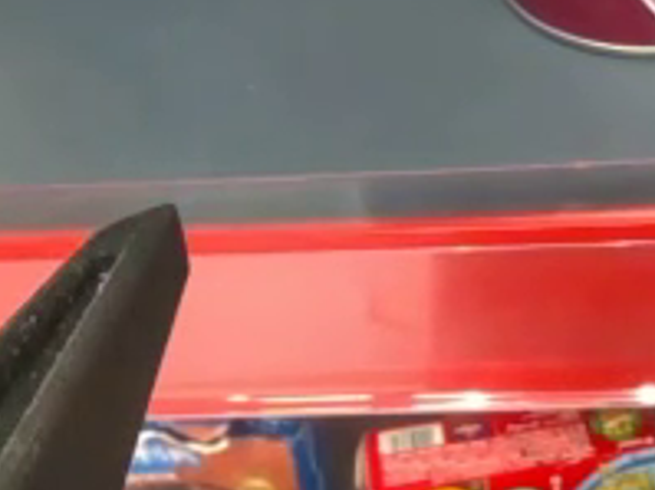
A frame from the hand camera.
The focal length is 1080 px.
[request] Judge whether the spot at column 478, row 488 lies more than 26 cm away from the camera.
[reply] yep
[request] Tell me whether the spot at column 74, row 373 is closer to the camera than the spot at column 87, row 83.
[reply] yep
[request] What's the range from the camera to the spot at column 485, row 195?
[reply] 20 cm
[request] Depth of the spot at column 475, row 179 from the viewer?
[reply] 20 cm
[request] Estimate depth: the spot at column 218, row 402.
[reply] 22 cm
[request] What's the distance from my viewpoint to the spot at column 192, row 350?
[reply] 22 cm
